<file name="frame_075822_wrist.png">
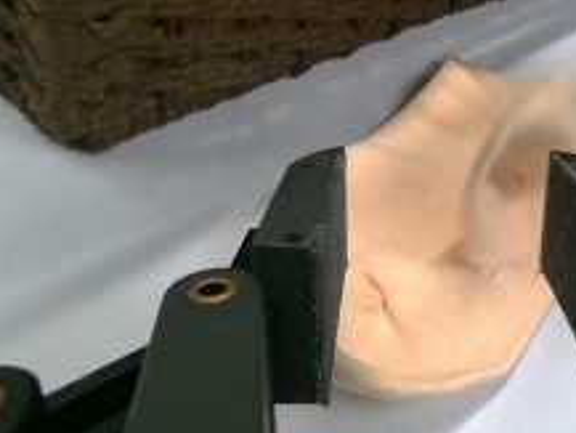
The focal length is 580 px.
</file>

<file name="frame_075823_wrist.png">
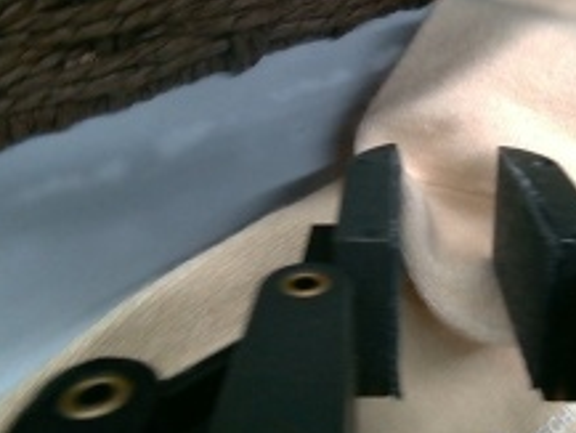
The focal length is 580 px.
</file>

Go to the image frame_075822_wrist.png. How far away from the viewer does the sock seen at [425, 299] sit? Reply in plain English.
That's 6.3 inches.
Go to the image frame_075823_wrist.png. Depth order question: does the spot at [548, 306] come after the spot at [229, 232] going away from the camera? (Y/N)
N
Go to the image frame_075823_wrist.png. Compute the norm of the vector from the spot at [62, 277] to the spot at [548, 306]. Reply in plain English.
roughly 3.2 inches
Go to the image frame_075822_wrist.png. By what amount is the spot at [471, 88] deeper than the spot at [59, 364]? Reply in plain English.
Looks like 2.9 inches.
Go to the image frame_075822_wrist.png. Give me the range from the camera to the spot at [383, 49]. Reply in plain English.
Roughly 9.3 inches.
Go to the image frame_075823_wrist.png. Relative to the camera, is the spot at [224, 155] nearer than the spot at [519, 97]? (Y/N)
N
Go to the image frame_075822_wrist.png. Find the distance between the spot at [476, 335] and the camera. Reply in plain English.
The spot at [476, 335] sits about 6.1 inches away.
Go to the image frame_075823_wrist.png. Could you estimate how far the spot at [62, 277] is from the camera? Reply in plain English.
That's 4.2 inches.
